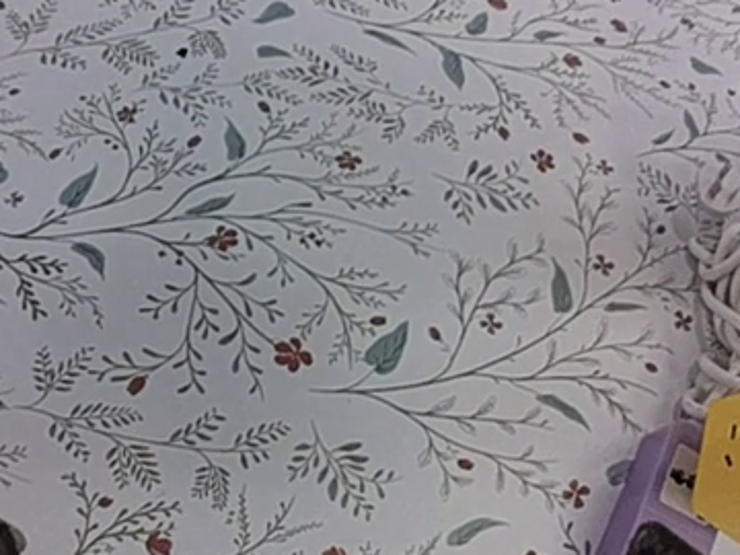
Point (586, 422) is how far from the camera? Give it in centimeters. I'd say 36.4 cm.
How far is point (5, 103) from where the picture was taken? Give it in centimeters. It's 39.0 cm away.
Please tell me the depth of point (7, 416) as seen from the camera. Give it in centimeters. Depth: 31.1 cm.
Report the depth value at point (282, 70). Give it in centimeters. It's roughly 43.7 cm from the lens.
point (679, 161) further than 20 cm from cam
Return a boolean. true
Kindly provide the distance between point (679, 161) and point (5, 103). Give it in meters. The distance is about 0.458 m.
